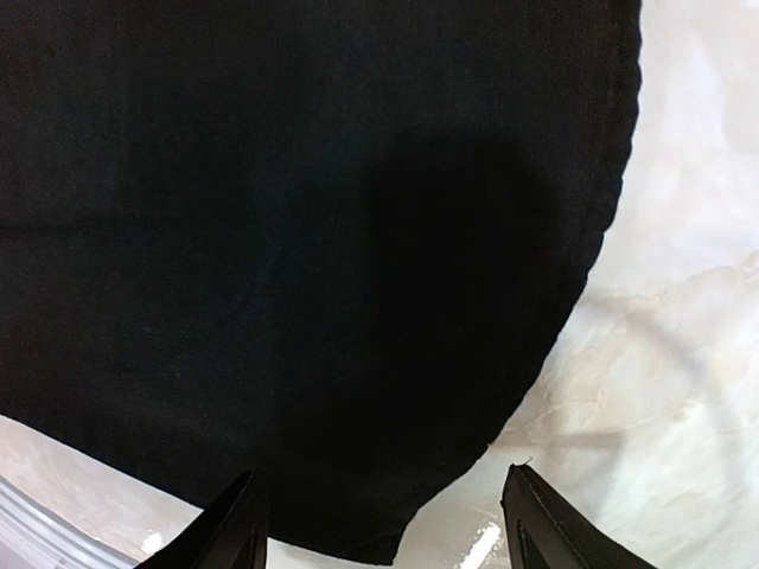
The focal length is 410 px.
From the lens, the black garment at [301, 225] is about 4 inches away.
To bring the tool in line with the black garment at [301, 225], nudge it left.
